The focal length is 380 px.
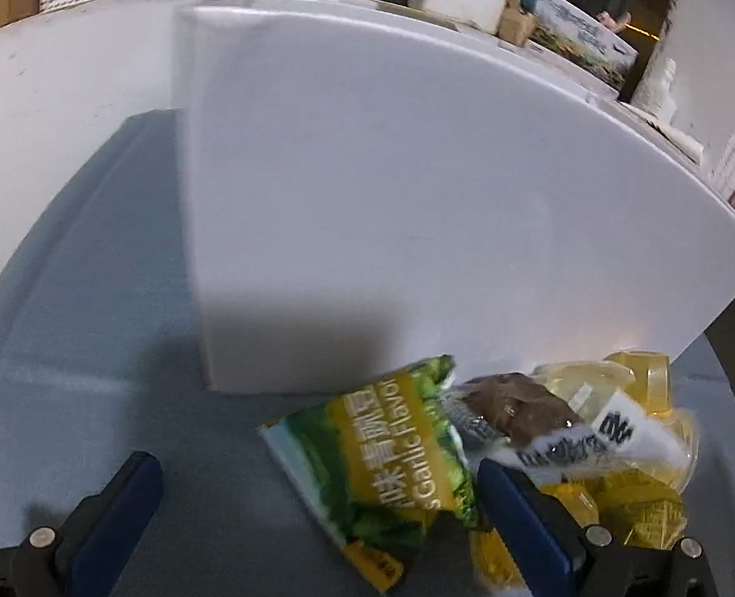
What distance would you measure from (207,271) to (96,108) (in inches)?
15.28

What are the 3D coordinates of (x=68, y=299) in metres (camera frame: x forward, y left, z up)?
(0.133, 0.133, 0.004)

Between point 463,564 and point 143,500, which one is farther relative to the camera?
point 463,564

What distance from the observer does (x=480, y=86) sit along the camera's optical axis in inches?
2.44

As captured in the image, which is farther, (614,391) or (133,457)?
(614,391)

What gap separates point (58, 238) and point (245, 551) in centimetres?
18.5

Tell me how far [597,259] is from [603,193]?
27 mm

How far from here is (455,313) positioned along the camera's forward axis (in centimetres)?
11.4

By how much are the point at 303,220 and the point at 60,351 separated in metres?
0.120

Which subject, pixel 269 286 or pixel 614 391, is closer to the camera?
pixel 269 286

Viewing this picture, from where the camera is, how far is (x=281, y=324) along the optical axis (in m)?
0.105

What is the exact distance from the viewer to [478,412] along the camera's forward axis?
0.413 ft

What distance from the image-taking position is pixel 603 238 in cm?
9.8

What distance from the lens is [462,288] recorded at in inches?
4.16

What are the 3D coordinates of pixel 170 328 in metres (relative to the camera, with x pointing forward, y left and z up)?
(0.139, 0.078, -0.011)

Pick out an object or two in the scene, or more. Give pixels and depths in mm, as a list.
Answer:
- brown snack packet [524, 411]: 121 mm
- green snack packet [387, 461]: 95 mm

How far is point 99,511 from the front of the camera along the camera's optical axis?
0.202 ft

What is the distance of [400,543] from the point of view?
3.62 inches
